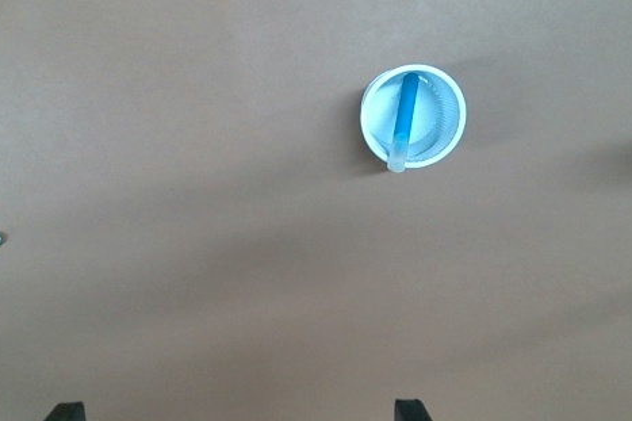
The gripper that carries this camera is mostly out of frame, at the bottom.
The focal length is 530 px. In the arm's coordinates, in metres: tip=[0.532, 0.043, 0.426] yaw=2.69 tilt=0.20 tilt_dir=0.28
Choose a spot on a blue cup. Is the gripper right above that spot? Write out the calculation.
Blue cup: at (439, 108)
Where the gripper would land: (318, 177)
Gap right in the image: about 0.123 m
Gap up in the image: about 0.075 m
Image right, in the arm's axes = (cos(yaw), sin(yaw)) = (cos(2.69), sin(2.69)) = (-0.900, 0.436)
Image up, in the arm's axes = (-sin(yaw), cos(yaw)) = (-0.436, -0.900)
Move = gap right * image right + gap up * image up = 0.123 * (-0.900, 0.436) + 0.075 * (-0.436, -0.900) = (-0.143, -0.014) m
Target = tip + move = (0.532, 0.043) + (-0.143, -0.014) = (0.389, 0.029) m
Length of the move = sqrt((-0.143)^2 + (-0.014)^2) = 0.144 m
Lined up (within 0.02 m)? 0.144 >= 0.02, so no
